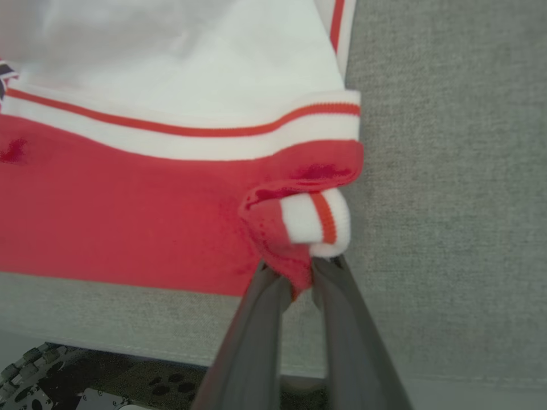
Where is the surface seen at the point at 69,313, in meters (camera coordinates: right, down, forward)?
(-0.114, 0.061, 0.160)

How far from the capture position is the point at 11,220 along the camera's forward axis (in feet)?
0.507

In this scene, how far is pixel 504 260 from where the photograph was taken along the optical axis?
0.093 m

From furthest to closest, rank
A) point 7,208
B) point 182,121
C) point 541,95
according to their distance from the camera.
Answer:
point 7,208 > point 182,121 > point 541,95

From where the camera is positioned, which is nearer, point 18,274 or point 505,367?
point 505,367

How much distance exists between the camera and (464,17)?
0.298 feet

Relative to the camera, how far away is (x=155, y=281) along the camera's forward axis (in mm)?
137

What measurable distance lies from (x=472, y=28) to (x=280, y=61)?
6.8 cm

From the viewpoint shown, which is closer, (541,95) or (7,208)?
(541,95)

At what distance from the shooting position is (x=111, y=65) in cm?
12.2

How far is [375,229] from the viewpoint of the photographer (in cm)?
10.3

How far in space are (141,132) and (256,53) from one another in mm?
59

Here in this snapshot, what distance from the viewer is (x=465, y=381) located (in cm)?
10.7

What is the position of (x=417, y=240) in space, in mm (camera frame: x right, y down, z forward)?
(53, 13, 100)

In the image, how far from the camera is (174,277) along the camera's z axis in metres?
0.133

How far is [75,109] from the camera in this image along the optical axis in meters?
0.130

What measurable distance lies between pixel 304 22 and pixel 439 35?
0.048 m

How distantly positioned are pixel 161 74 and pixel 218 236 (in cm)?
7.2

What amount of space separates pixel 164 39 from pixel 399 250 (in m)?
0.124

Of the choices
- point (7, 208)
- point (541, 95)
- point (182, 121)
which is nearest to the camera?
point (541, 95)

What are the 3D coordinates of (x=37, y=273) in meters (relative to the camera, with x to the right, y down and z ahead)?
(-0.130, 0.038, 0.158)

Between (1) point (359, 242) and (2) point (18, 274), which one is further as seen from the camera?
(2) point (18, 274)

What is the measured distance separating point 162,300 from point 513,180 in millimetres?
157
